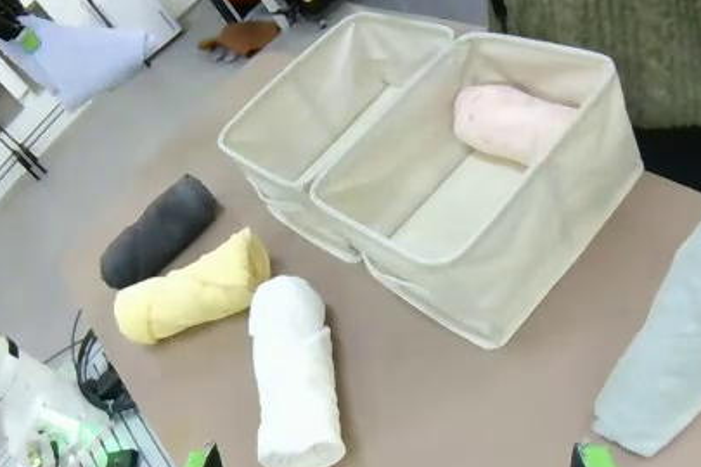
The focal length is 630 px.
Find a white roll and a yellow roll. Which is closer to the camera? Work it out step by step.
White roll: at (291, 338), depth: about 63.8 cm
Yellow roll: at (212, 289), depth: about 75.1 cm
Depths: 63.8 < 75.1
Answer: white roll
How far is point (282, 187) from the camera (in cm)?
68.4
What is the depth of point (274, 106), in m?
0.825
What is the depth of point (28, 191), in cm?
372.9
